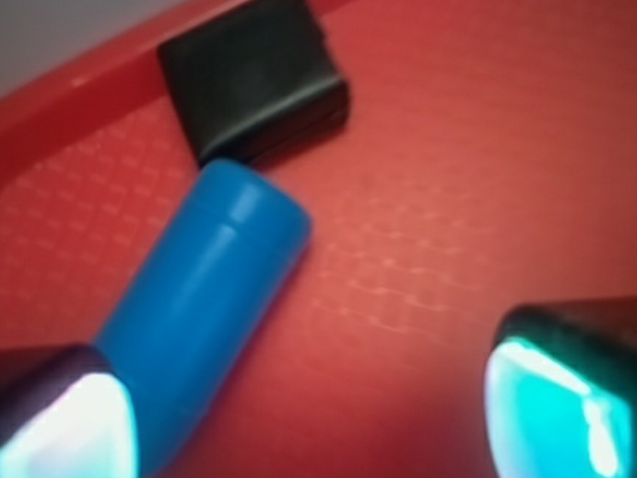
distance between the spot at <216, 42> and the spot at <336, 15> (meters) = 0.045
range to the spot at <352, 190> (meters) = 0.146
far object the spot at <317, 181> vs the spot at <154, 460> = spot at <317, 181>
